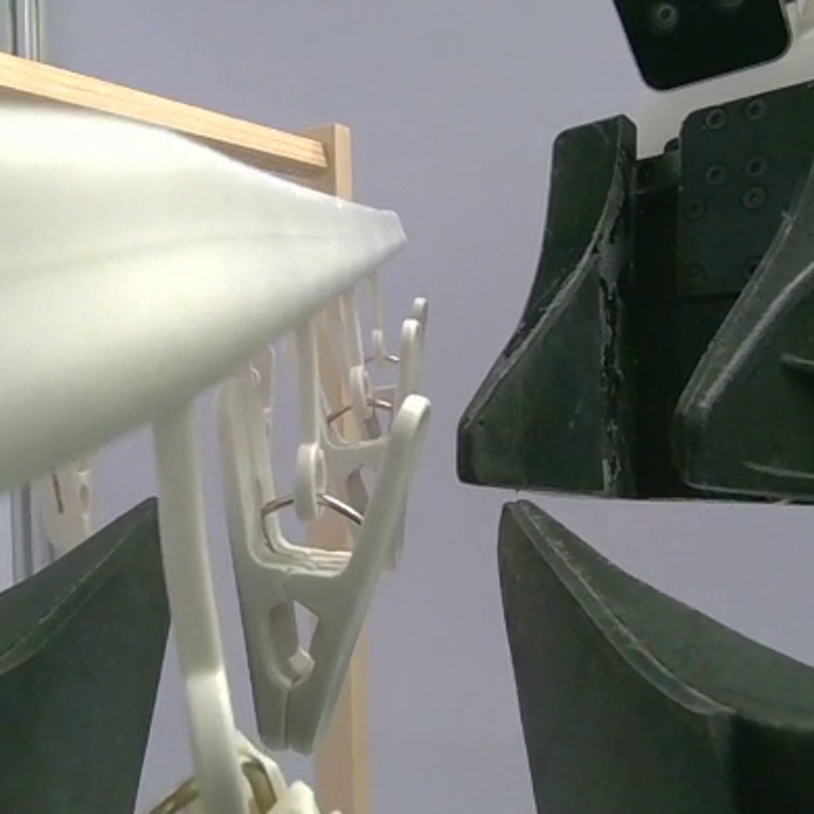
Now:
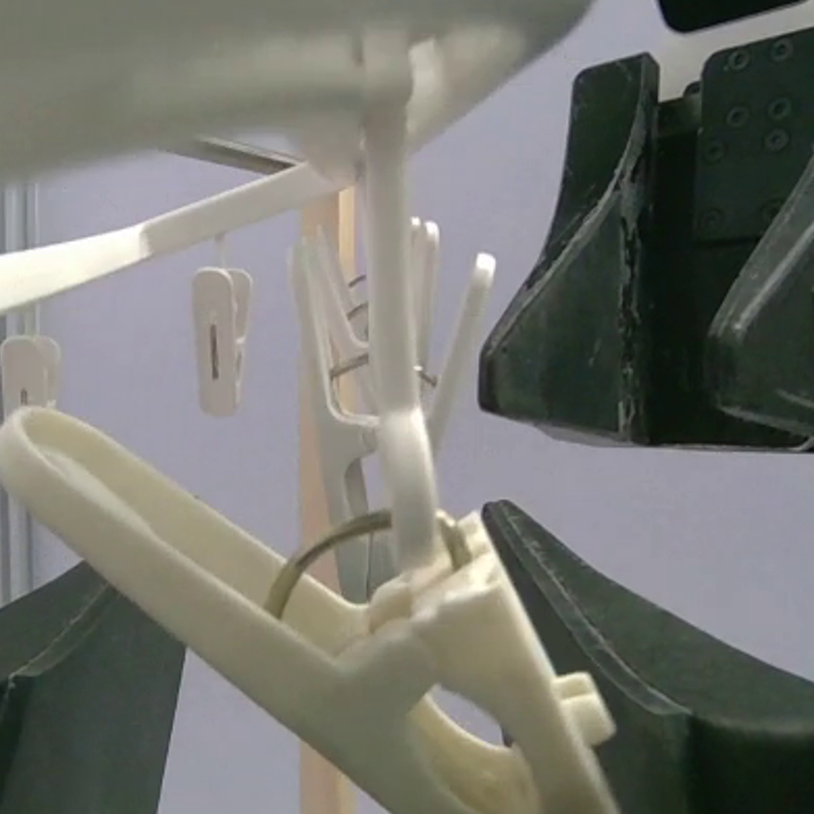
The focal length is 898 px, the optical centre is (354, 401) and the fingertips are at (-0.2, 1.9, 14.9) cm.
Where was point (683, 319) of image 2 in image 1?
[668, 374]
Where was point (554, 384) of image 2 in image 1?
[533, 450]
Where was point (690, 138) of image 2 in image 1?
[670, 195]
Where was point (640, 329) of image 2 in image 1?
[624, 386]
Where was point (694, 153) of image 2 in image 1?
[675, 209]
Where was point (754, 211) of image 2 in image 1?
[735, 267]
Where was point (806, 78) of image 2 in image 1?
[780, 138]
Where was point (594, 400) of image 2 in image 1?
[576, 462]
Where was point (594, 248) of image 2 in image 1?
[571, 314]
